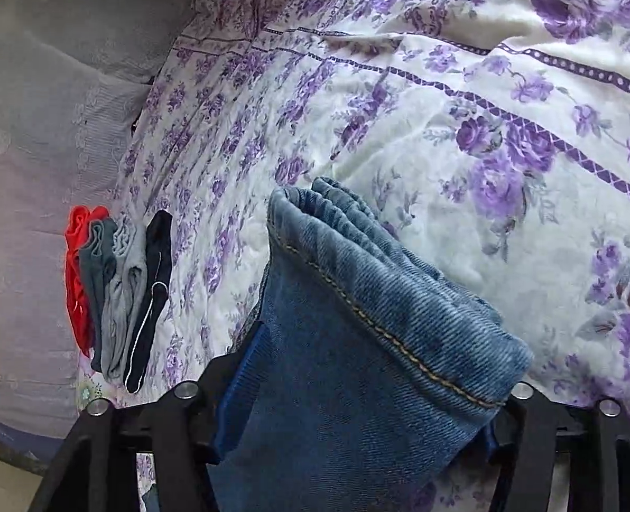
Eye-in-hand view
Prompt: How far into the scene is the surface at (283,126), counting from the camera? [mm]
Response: That's 242 millimetres.

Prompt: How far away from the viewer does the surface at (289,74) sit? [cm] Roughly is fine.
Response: It's roughly 28 centimetres from the lens.

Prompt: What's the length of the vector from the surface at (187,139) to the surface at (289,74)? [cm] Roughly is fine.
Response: ~36 centimetres

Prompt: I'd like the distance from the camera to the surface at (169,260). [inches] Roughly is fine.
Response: The surface at (169,260) sits about 18 inches away.

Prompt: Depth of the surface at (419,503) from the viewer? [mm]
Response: 82 millimetres.

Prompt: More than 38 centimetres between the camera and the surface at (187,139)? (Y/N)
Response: Y

